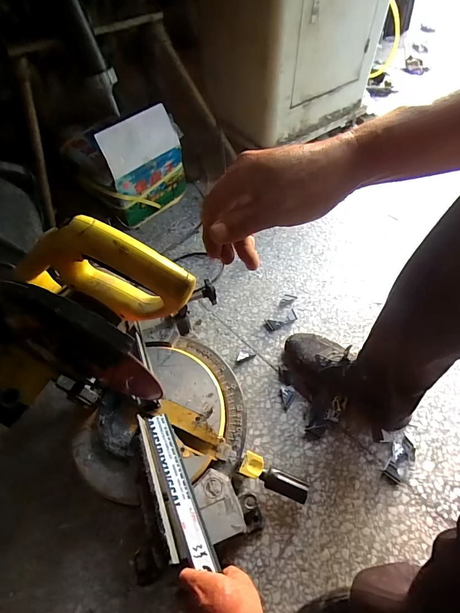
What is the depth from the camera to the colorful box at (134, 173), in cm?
91.1
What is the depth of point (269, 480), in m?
0.552
